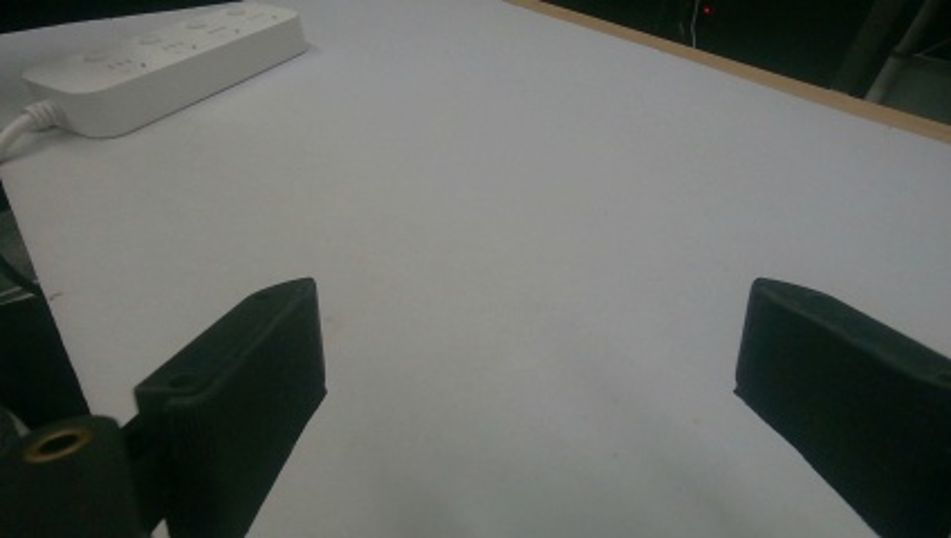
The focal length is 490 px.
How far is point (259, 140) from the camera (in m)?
0.322
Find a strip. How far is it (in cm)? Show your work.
Pixel: (169, 54)
Opposite edges: (55, 107), (301, 29)
Apparent size = √((301 − 55)² + (107 − 29)²) = 258 px
Actual size ≈ 19.8 cm
Depth = focal length × actual size / apparent size = 490 × 19.8 / 258 = 37.6 cm
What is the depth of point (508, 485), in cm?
16.0
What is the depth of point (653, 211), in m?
0.282
